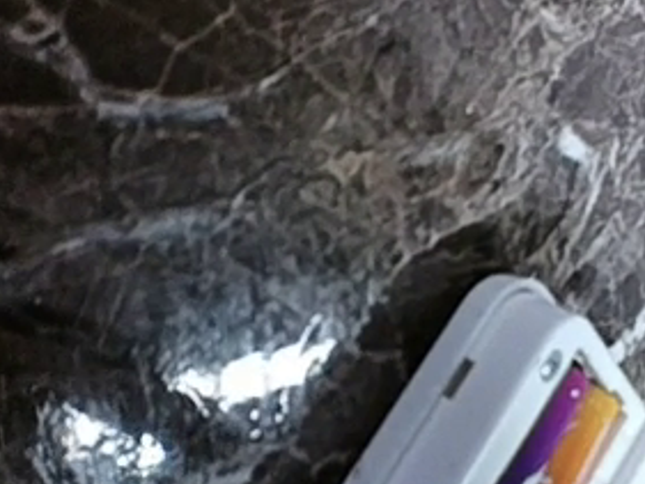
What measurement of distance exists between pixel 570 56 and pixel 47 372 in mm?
74

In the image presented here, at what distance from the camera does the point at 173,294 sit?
71 millimetres

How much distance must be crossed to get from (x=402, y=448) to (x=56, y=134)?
0.166 feet

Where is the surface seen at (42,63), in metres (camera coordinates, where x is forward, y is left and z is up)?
(0.059, 0.022, 0.014)

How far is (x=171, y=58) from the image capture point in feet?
0.215

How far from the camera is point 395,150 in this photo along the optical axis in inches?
3.30

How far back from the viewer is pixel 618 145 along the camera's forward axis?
0.110 metres

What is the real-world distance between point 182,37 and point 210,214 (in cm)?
1.6

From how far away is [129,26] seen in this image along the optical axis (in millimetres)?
63

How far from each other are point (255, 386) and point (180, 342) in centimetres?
1.1

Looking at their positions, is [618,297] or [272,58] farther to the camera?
[618,297]

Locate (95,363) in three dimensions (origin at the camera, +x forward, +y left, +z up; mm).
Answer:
(68, 20, -10)

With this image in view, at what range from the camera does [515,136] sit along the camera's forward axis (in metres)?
0.095

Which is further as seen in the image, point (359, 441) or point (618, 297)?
point (618, 297)

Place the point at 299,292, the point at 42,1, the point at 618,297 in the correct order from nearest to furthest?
1. the point at 42,1
2. the point at 299,292
3. the point at 618,297

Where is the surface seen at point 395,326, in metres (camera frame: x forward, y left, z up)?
(0.090, -0.008, -0.010)

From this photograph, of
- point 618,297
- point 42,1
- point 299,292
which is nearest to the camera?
point 42,1

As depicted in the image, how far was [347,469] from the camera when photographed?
0.091 meters

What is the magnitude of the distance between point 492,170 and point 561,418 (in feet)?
0.103

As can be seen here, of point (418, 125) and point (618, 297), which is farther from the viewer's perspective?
point (618, 297)

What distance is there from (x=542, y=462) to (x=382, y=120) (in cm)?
4.5

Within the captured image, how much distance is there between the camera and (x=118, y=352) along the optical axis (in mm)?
69

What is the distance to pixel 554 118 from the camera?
99 mm
